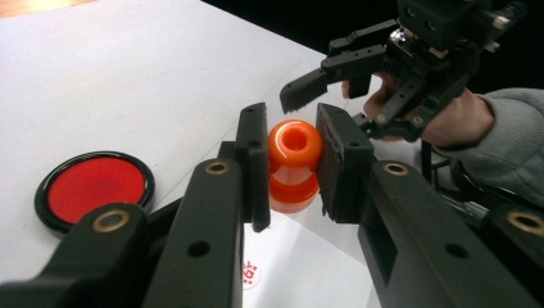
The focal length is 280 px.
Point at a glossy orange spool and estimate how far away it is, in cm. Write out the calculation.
Location: (295, 144)
Edges: (295, 119), (295, 211)
Apparent size = 211 − 119 = 92 px
Actual size ≈ 3.6 cm
Depth = focal length × actual size / apparent size = 280 × 3.6 / 92 = 11.0 cm
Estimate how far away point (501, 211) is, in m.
0.06
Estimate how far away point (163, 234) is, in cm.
7.3
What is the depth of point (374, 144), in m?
0.32
